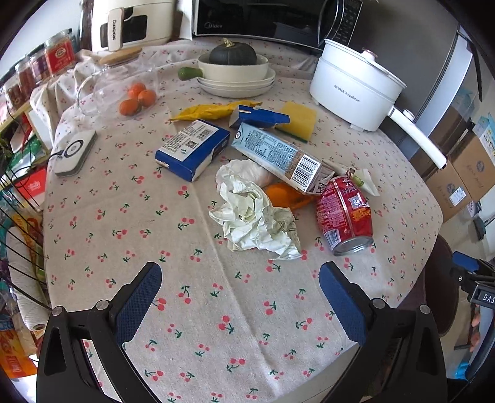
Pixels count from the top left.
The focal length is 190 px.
**Question:** What distance separates the cherry-print tablecloth at x=129, y=217 from the camera?
**Answer:** It's 7.4 in away.

**Question:** I want to know how far the milk carton at x=278, y=155 is from the blue box at x=192, y=148.
**Answer:** Looks like 4.1 in.

**Question:** Estimate how far the red can at x=344, y=213 lies from the orange wrapper at x=284, y=194 in the physical scene.
**Answer:** They're about 2.8 in apart.

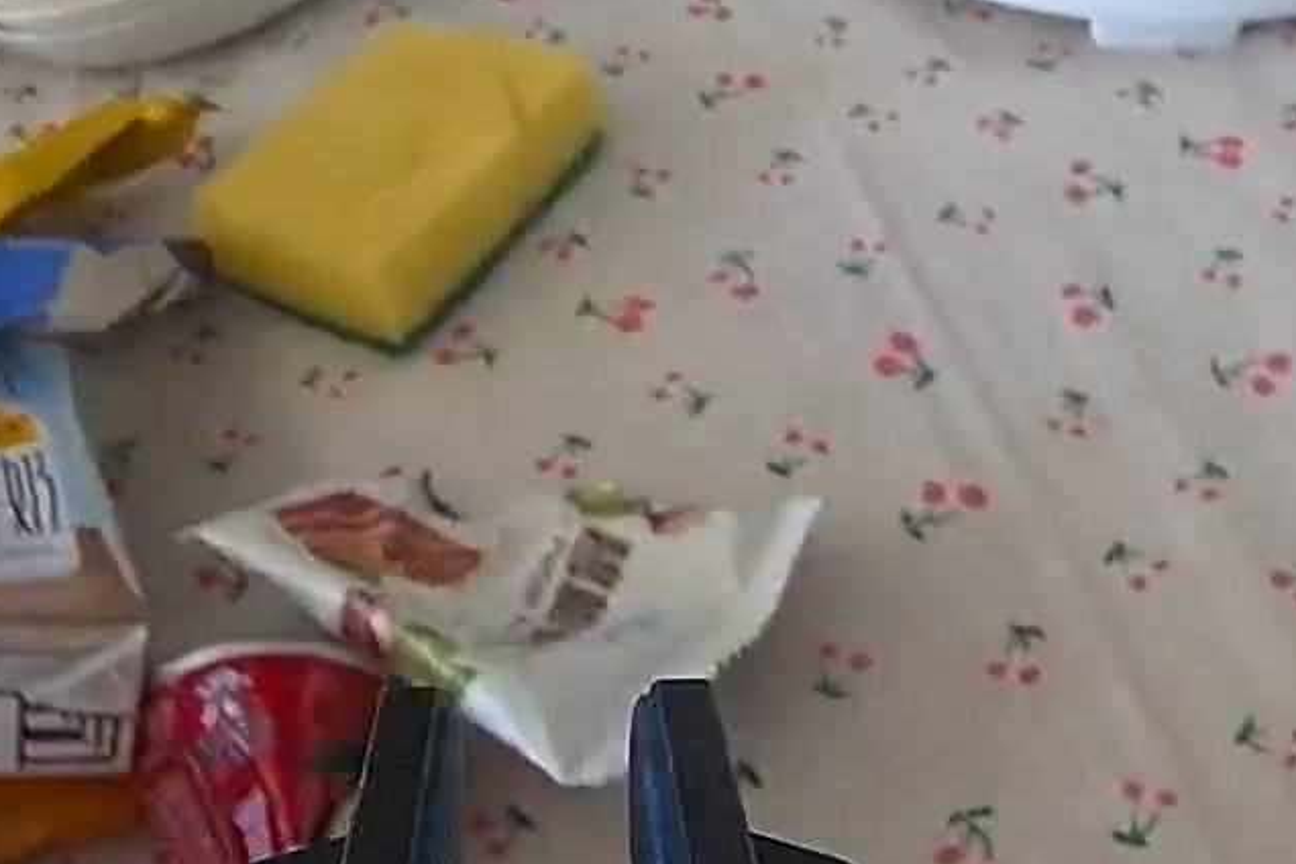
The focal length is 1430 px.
**Question:** What distance separates the torn white snack wrapper at x=545, y=579 from the camera?
**Answer:** It's 9.6 in away.

**Question:** I want to know how far the torn white snack wrapper at x=545, y=579 is from the yellow sponge at x=412, y=172.
**Answer:** Looks like 4.6 in.

